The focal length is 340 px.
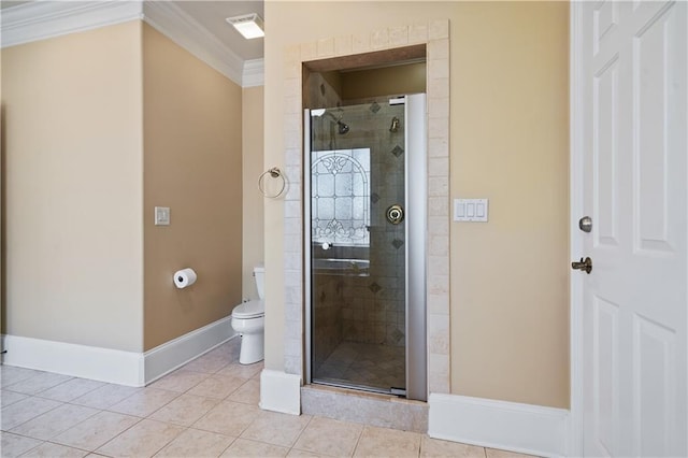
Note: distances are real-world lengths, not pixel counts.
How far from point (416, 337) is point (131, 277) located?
6.21 feet

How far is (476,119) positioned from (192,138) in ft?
7.09

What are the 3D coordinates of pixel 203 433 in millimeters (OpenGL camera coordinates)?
(-709, -1035, -1713)

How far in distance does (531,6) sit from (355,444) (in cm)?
222

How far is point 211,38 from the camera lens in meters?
2.77

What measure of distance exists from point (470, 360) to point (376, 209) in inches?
36.6

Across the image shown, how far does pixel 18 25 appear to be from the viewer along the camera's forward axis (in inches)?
99.3

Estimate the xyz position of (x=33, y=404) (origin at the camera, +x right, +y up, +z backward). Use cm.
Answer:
(-183, -104, -200)

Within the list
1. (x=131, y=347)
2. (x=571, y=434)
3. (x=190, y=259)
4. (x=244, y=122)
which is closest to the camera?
(x=571, y=434)

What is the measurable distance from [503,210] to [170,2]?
8.32 ft

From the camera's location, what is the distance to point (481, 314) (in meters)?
1.65

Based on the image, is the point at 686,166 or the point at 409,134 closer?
the point at 686,166

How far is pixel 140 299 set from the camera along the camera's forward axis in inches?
89.3

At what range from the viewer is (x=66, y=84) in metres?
2.45

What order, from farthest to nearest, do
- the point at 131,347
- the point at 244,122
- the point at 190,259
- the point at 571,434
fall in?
the point at 244,122 > the point at 190,259 > the point at 131,347 > the point at 571,434

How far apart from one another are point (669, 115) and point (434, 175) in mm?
892

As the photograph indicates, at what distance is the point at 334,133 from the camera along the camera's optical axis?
6.59 feet

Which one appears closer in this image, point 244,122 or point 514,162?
point 514,162

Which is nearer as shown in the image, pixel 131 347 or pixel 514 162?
pixel 514 162

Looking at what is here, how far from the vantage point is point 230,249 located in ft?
10.4

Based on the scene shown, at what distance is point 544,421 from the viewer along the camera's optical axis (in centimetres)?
156

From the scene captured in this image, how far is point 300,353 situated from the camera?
191cm

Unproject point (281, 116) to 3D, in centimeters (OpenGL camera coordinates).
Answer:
(-36, 64, -194)
